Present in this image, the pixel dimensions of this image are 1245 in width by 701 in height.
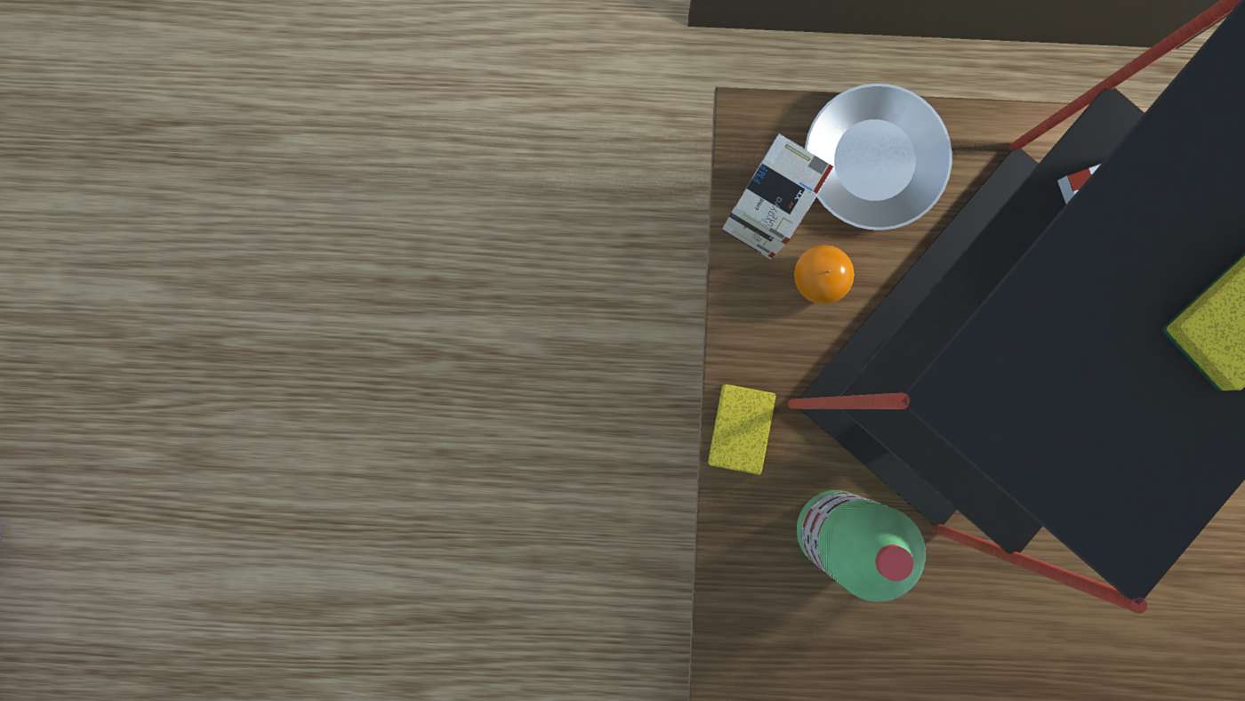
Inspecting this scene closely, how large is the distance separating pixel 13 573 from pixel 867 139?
4.960ft

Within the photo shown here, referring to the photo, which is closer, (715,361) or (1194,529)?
(1194,529)

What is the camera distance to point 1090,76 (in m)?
2.098

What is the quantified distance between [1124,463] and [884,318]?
56.3 cm

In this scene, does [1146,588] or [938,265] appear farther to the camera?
[938,265]

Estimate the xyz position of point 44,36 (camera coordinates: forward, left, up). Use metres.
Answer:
(2.101, 0.941, 0.511)

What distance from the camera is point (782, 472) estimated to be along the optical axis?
4.680ft

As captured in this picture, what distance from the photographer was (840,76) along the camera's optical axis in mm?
2098

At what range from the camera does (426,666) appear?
205.6cm

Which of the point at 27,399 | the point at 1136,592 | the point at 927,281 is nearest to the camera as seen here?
the point at 1136,592

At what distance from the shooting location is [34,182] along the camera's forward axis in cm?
209.0

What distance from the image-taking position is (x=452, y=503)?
206.7cm

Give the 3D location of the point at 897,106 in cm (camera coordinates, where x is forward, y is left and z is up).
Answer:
(143.1, -30.5, 27.0)

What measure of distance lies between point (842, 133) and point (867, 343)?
0.236 m

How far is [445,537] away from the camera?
6.774ft

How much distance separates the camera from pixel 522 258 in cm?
208.5

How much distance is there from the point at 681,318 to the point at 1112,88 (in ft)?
3.293
